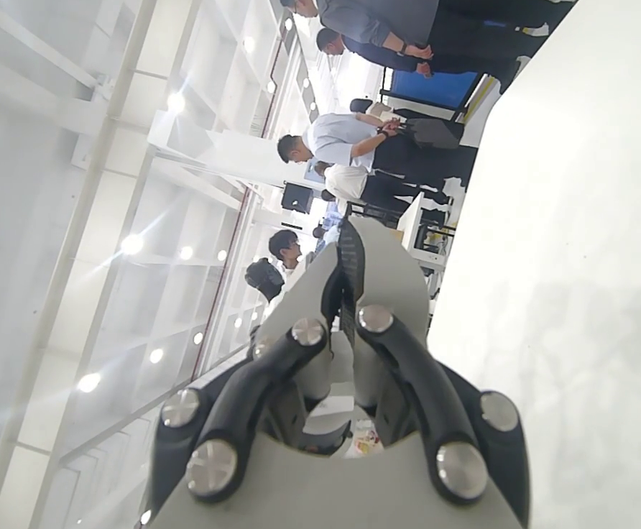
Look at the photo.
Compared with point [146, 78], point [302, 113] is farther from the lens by 2.4 meters.
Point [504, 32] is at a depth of 1.7 meters.
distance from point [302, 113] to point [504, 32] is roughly 3.9 meters
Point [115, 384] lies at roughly 3.7 meters from the camera.
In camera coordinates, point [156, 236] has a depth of 3.7 meters.
